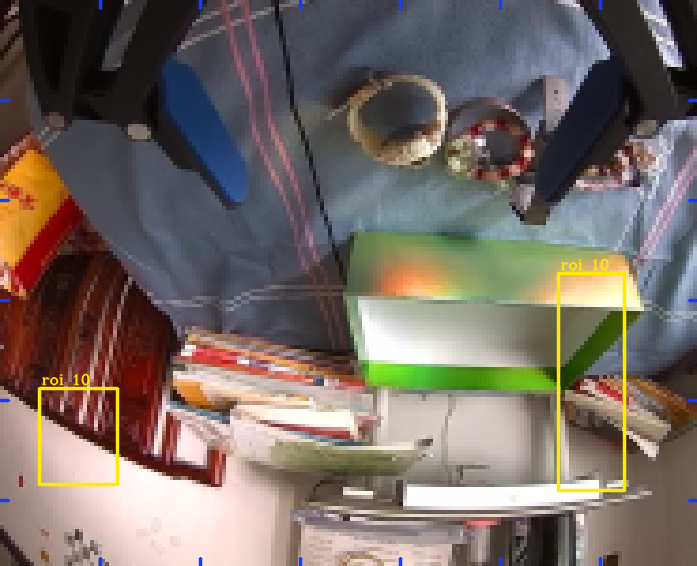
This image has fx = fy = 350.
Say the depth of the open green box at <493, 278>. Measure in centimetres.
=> 26.5
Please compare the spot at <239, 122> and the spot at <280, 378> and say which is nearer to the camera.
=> spot at <239, 122>
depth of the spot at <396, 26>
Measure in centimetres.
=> 16.7
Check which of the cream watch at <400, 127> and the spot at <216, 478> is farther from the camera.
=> spot at <216, 478>
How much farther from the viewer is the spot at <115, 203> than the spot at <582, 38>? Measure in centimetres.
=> 18.6
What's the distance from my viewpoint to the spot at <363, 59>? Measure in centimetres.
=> 19.0
